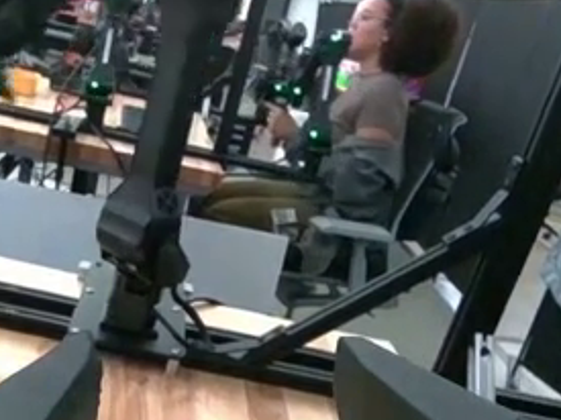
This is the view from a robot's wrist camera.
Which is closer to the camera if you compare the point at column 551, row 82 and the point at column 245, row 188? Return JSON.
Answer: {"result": "point at column 551, row 82"}
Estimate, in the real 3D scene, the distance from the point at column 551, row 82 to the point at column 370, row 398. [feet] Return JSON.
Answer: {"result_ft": 2.2}
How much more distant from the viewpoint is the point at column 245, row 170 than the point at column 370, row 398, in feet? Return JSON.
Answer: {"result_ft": 6.1}
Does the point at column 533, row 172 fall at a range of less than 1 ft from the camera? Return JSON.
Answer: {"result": false}
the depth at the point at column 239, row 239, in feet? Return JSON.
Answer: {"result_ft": 5.7}
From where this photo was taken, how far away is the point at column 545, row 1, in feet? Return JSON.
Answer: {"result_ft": 12.2}
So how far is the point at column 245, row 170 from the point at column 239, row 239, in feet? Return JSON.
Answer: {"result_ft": 0.9}
